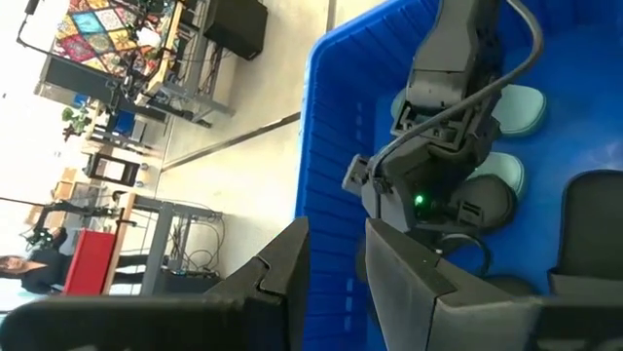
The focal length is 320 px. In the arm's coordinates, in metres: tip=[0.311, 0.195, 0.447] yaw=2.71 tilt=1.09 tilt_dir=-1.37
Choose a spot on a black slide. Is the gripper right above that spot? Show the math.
Black slide: pixel (587, 273)
Going straight down, the gripper lands at: (602, 299)
Gap right in the image ≈ -0.003 m
Gap up in the image ≈ 0.030 m
Image right, in the arm's axes = (cos(yaw), sin(yaw)) = (cos(2.71), sin(2.71)) = (-0.908, 0.418)
Image up, in the arm's axes = (-sin(yaw), cos(yaw)) = (-0.418, -0.908)
Move = gap right · image right + gap up · image up = -0.003 · (-0.908, 0.418) + 0.030 · (-0.418, -0.908) = (-0.010, -0.028) m
New position = tip + move = (0.311, 0.195) + (-0.010, -0.028) = (0.301, 0.167) m
Length of the move = √((-0.010)² + (-0.028)²) = 0.030 m
Lined up (within 0.02 m)? 0.030 ≥ 0.02, so no
